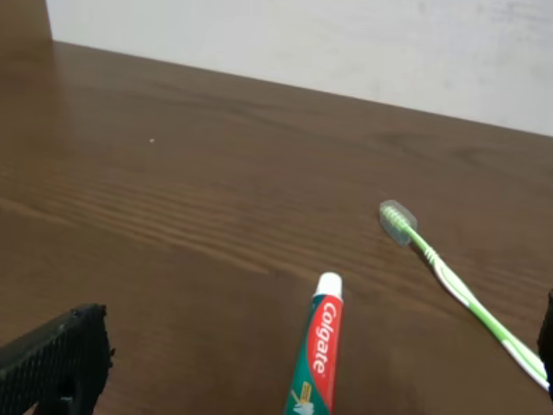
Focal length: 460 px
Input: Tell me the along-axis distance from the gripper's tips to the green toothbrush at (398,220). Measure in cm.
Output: 24.0 centimeters
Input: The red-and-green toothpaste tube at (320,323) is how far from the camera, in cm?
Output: 27.4 centimeters
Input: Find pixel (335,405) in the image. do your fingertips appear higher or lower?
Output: Higher
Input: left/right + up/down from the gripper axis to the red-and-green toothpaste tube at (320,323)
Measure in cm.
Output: Right by 0.3 centimeters and down by 13.4 centimeters
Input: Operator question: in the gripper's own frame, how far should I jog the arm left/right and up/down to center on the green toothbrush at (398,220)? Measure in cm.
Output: Right by 6.7 centimeters and down by 12.9 centimeters
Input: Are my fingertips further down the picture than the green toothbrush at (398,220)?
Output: Yes
